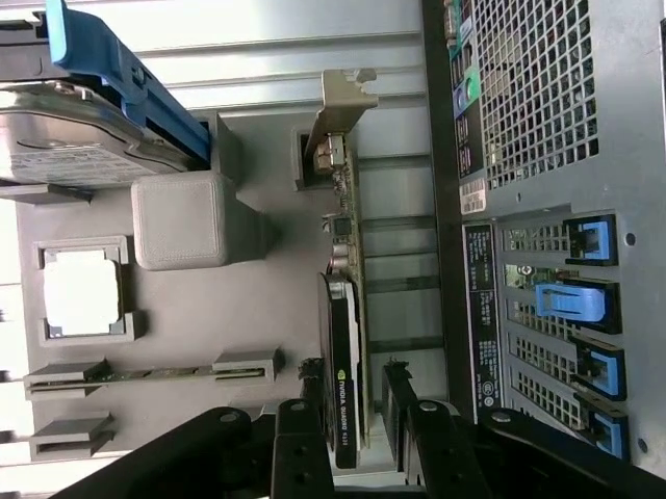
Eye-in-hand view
camera-to-spot at <579, 465> distance - 8.0 cm
the spot at <174, 146> depth - 18.1 cm
lens-to-spot at <493, 399> distance - 24.9 cm
distance from the spot at <101, 358> to the spot at <650, 270> - 27.9 cm
depth of the spot at <410, 359> - 26.7 cm
the spot at <272, 124> z distance from camera - 25.9 cm
the spot at <101, 358> depth estimate - 25.5 cm
sensor-to-spot at <650, 270> distance - 10.7 cm
